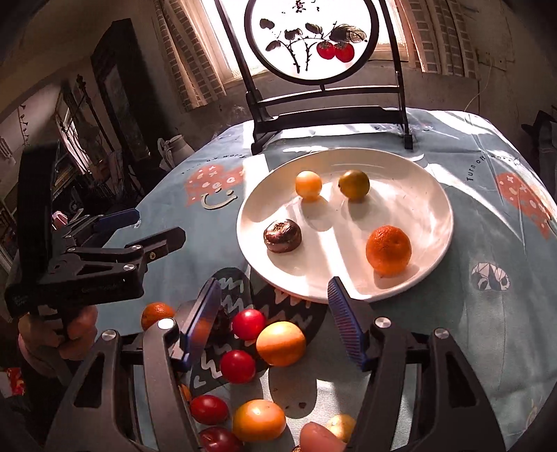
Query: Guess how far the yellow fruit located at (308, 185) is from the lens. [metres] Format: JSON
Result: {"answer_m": 0.269}
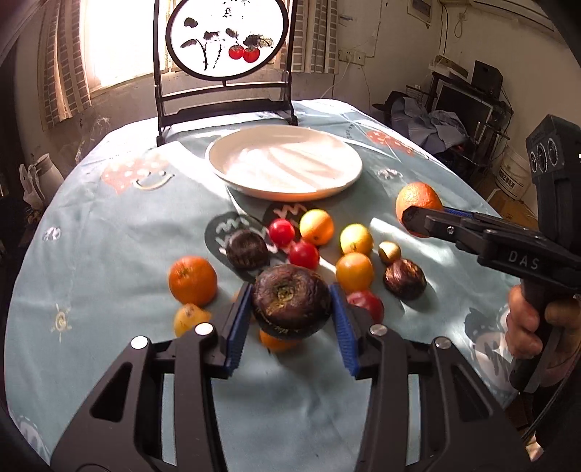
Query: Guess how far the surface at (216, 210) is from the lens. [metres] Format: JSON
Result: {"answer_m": 0.281}
